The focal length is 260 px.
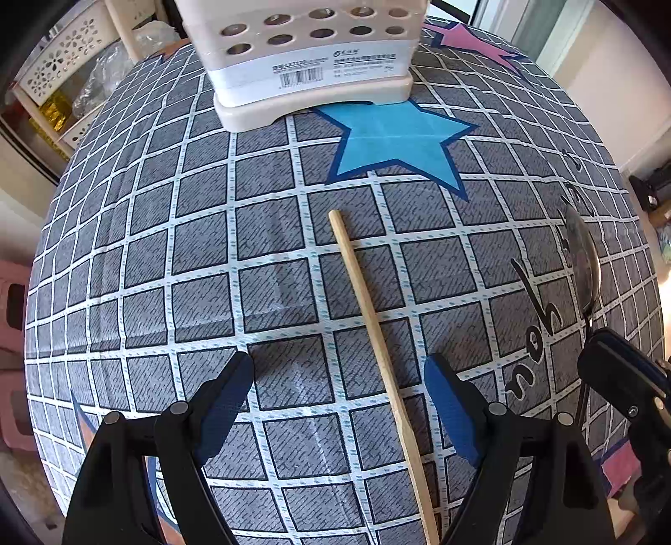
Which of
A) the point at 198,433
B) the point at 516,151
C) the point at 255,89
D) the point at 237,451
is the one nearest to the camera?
the point at 198,433

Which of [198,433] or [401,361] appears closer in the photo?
[198,433]

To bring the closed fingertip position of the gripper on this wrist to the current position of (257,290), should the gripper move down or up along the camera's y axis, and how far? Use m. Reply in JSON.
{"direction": "up", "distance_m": 0.033}

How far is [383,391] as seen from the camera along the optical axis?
0.12m

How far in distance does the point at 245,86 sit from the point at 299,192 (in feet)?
0.28

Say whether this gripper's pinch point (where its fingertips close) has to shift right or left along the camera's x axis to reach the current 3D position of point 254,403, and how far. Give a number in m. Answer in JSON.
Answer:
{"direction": "left", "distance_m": 0.041}

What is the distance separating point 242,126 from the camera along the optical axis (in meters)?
0.15

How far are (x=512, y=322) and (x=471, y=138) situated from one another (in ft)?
0.46

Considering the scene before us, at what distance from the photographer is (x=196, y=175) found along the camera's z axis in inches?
5.74

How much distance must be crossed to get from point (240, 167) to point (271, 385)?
0.13 metres

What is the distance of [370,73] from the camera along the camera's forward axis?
13.6 cm

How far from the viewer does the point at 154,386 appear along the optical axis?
0.11m

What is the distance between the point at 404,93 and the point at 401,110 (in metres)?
0.02

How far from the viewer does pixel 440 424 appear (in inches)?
4.36

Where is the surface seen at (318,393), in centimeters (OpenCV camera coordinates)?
(-1.0, 5.0, 11.5)

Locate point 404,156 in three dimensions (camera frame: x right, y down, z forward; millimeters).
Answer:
(43, -85, 149)

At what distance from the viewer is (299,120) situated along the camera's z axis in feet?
0.52

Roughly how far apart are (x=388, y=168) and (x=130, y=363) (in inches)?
7.90

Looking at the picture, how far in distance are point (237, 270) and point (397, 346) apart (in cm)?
9.0

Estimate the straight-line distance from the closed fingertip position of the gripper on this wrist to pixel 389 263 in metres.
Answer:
0.05

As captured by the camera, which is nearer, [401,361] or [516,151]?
[401,361]

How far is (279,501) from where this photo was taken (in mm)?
99

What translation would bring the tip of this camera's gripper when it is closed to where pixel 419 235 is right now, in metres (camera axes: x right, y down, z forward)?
(0.045, -0.063, 0.005)

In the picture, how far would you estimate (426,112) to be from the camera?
0.16 meters

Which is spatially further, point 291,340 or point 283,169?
point 283,169

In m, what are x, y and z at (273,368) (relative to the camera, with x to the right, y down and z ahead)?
(-0.031, 0.039, 0.118)

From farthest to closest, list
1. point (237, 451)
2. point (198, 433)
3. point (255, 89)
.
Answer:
point (255, 89), point (237, 451), point (198, 433)
